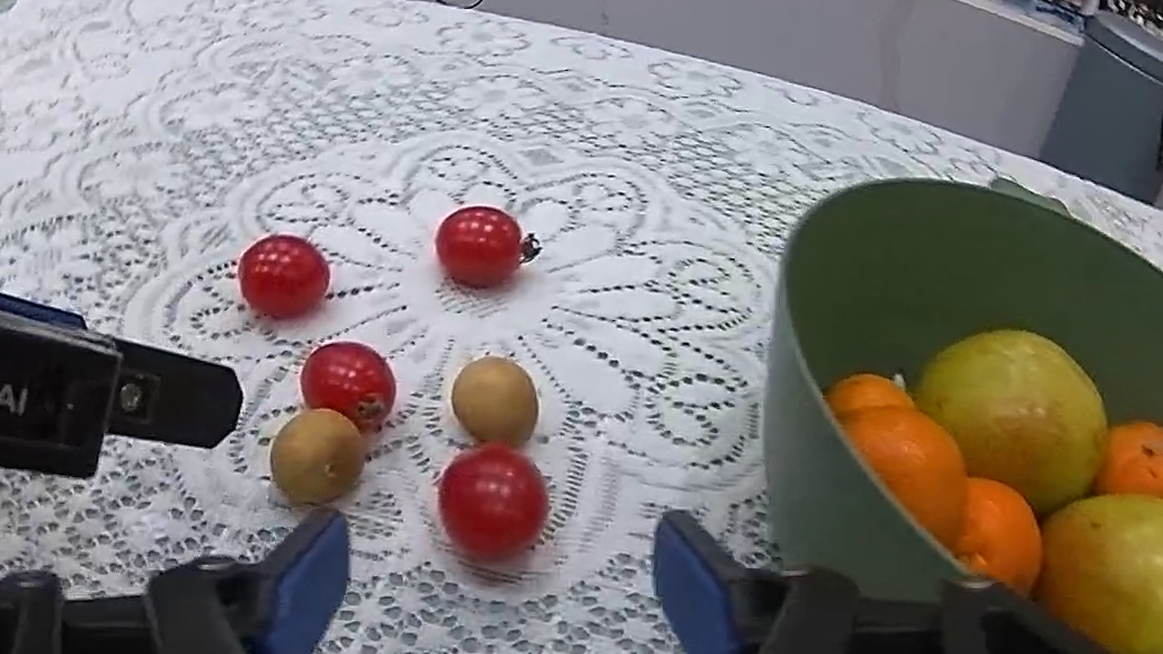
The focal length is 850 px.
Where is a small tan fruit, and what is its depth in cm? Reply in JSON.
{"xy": [314, 460], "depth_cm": 22.2}
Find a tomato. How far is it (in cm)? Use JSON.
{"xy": [346, 378], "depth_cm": 24.4}
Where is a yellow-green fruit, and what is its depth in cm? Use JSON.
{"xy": [1022, 414], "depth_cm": 21.4}
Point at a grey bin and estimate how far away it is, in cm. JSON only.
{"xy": [1135, 88], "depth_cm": 106.4}
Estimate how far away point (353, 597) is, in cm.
21.4
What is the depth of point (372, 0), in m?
0.569
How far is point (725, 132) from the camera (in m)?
0.453
